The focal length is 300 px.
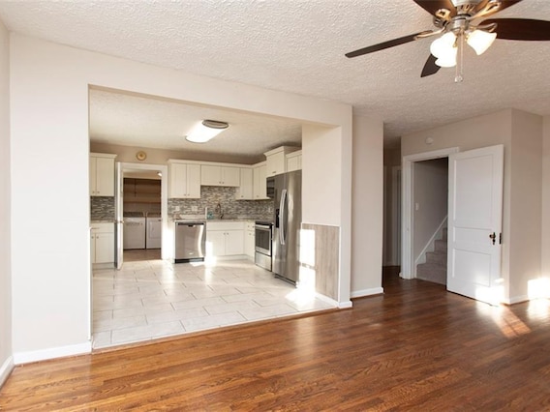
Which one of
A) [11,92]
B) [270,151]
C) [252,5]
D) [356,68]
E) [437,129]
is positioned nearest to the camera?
[252,5]

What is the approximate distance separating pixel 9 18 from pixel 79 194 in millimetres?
1250

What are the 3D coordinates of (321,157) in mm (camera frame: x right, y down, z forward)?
(625, -647, 3964)

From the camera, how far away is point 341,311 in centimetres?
350

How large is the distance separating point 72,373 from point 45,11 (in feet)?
8.07

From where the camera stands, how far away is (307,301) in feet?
12.6

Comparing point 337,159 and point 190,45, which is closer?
point 190,45

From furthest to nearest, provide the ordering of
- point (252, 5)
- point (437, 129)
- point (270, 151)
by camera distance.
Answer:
point (270, 151)
point (437, 129)
point (252, 5)

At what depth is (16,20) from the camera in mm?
2067

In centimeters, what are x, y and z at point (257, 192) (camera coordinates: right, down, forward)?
(-41, -30, 696)

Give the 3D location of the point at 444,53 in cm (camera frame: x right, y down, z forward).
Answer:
(99, -89, 174)

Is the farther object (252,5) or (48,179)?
(48,179)

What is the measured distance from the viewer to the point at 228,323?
308 centimetres

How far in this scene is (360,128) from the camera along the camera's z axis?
164 inches

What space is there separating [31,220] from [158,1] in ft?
5.94

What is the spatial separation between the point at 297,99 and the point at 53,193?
2.45 meters

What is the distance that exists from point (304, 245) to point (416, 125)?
2.48 meters

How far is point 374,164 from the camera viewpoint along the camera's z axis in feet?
14.0

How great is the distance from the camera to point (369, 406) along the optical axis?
5.93 ft

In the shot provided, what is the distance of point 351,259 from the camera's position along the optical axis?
13.4 feet

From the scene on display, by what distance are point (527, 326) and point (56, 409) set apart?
407 centimetres

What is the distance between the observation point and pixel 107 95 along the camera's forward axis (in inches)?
134

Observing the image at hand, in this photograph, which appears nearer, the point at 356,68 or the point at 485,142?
the point at 356,68
